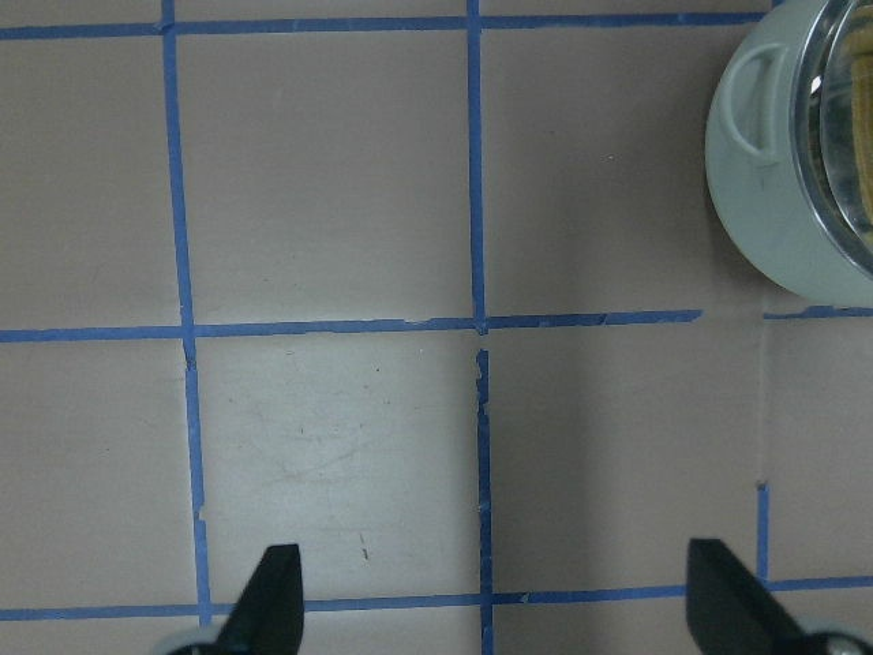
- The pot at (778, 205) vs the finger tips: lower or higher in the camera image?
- Higher.
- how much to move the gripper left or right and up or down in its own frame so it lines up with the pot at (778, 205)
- Right 21.0 cm / up 11.2 cm.
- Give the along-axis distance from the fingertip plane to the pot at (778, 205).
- 26.7 cm.
